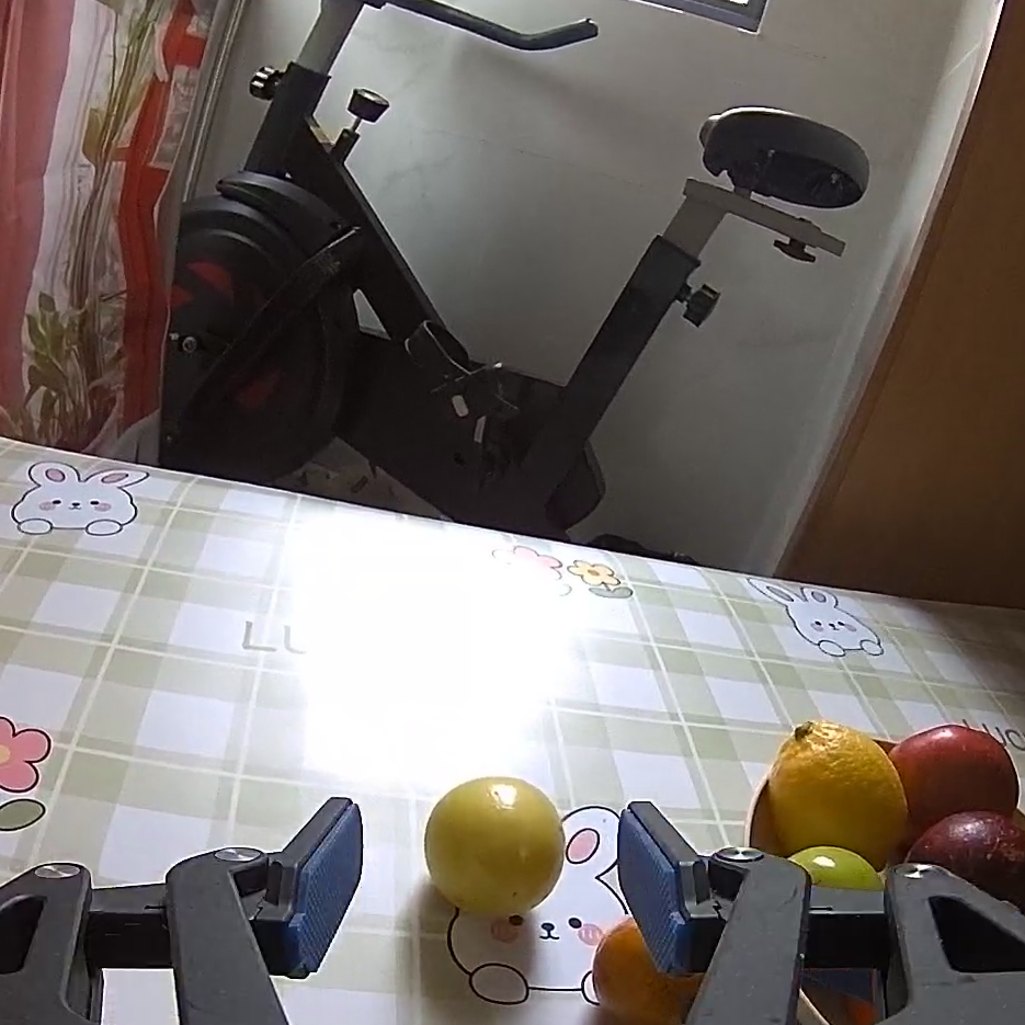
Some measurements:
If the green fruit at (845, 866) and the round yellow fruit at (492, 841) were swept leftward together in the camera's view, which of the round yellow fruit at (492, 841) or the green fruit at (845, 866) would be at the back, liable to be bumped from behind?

the green fruit

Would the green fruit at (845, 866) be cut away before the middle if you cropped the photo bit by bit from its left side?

no

